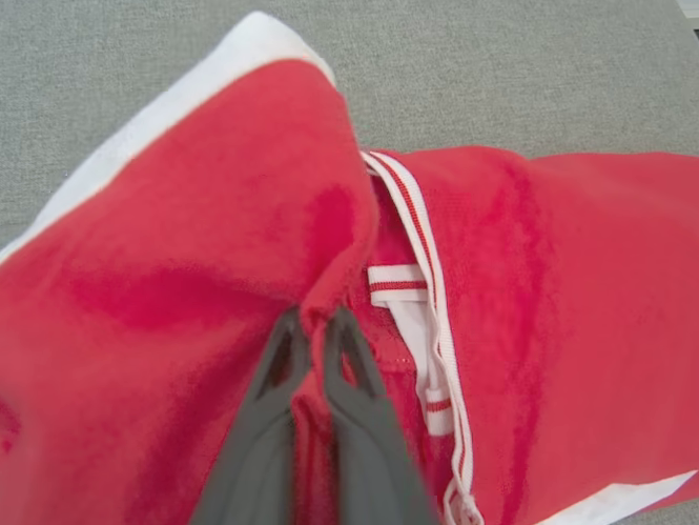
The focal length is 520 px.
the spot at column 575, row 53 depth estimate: 29 centimetres
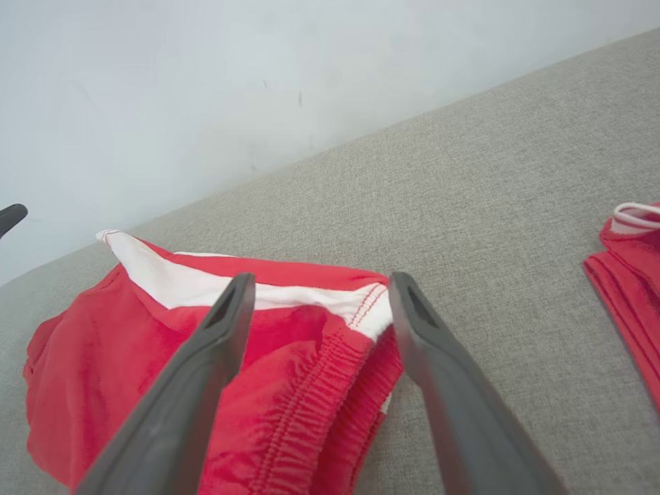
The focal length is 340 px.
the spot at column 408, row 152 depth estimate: 27 centimetres
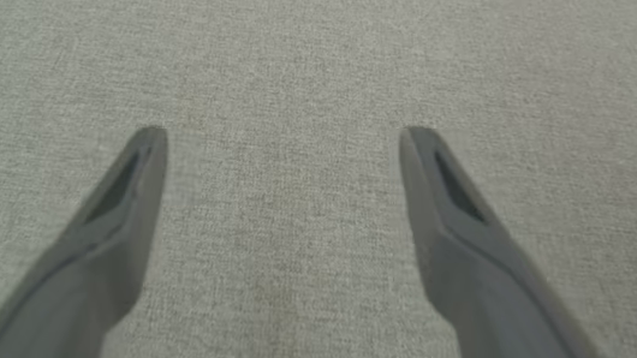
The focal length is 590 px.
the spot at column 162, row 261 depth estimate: 19 centimetres
